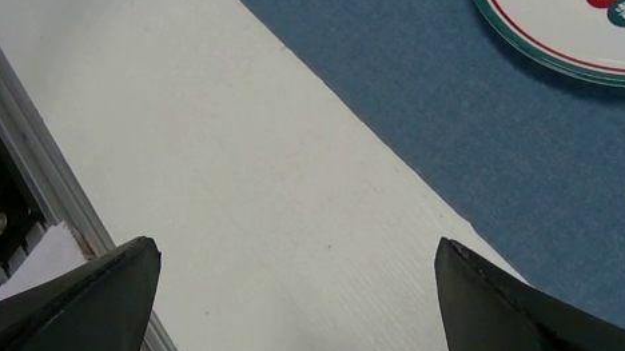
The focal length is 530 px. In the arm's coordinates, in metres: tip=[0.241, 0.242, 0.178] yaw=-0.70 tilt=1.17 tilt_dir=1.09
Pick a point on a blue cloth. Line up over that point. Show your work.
Blue cloth: pixel (604, 188)
Going straight down, the gripper lands at: (439, 284)
Gap right in the picture ≈ 0.086 m
Gap up in the picture ≈ 0.045 m
Picture right, in the arm's axes = (cos(yaw), sin(yaw)) = (cos(-0.70), sin(-0.70)) = (0.765, -0.644)
Picture up, in the arm's axes = (-sin(yaw), cos(yaw)) = (0.644, 0.765)
Move = gap right × picture right + gap up × picture up = 0.086 × (0.765, -0.644) + 0.045 × (0.644, 0.765) = (0.095, -0.021) m
Goal = tip + move = (0.241, 0.242) + (0.095, -0.021) = (0.336, 0.221) m
Distance to move = √(0.095² + (-0.021)²) = 0.097 m
Already lined up (within 0.02 m)? 0.097 ≥ 0.02, so no
